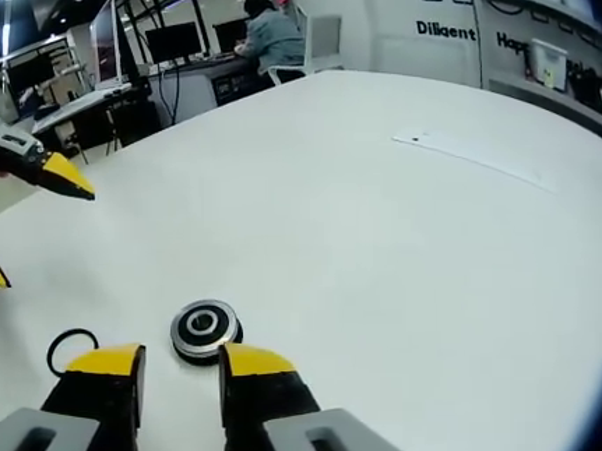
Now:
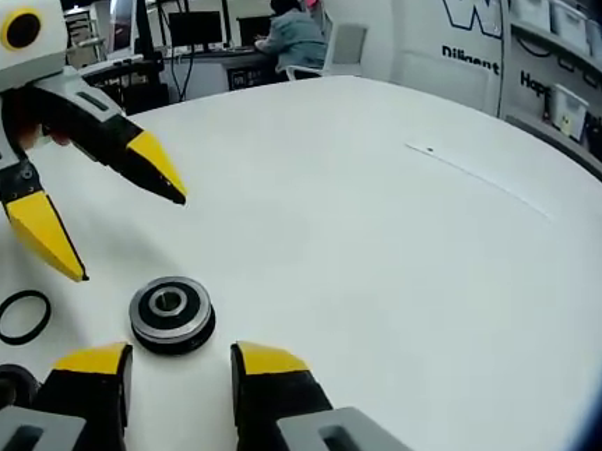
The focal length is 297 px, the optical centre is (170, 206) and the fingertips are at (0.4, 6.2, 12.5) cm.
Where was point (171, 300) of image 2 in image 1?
[204, 321]
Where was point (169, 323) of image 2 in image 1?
[205, 340]
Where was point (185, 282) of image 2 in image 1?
[213, 304]
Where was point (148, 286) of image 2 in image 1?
[184, 311]
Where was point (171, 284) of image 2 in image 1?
[202, 307]
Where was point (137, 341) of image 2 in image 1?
[178, 356]
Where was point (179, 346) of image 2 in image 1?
[213, 358]
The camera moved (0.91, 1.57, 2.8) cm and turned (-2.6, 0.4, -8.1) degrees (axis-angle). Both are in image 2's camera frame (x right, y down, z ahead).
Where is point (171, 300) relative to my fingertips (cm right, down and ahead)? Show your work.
Same point in image 1: (204, 321)
Lens distortion: too large to triangulate
Estimated depth ≈ 14.4 cm
Right of the camera ≈ 0.0 cm
Down from the camera ≈ 4.8 cm
Offset = (right, down, depth) − fingertips = (0.0, 4.8, 14.4) − (0.4, 6.2, 12.5) = (-0.4, -1.4, 1.9) cm
Would closing now pinch that exact spot? no
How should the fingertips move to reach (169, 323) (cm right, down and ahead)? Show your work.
Same point in image 1: (205, 340)
Lens distortion: too large to triangulate
Estimated depth ≈ 13.2 cm
Right of the camera ≈ 0.0 cm
Down from the camera ≈ 5.5 cm
Offset = (right, down, depth) − fingertips = (0.0, 5.5, 13.2) − (0.4, 6.2, 12.5) = (-0.4, -0.7, 0.7) cm
Would closing now pinch that exact spot? maybe
